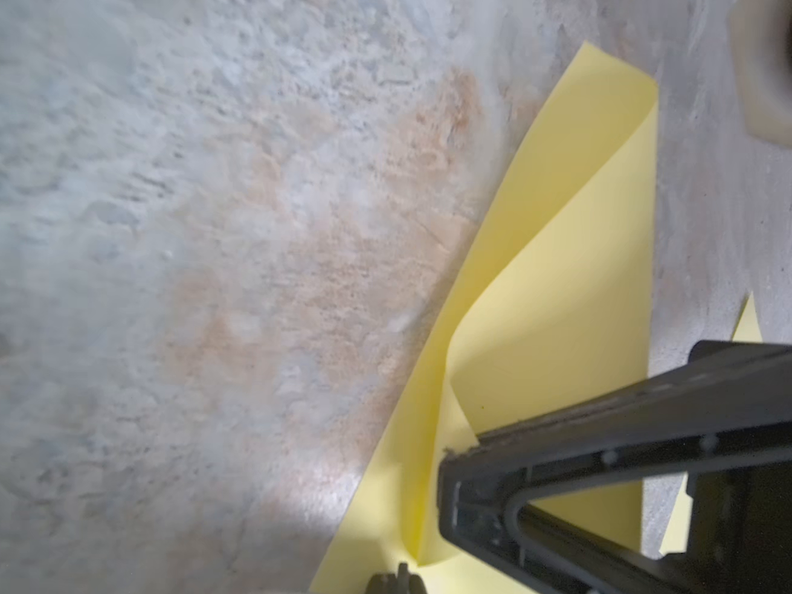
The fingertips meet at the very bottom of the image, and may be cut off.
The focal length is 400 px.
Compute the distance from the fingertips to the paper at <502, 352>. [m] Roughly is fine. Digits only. 0.06
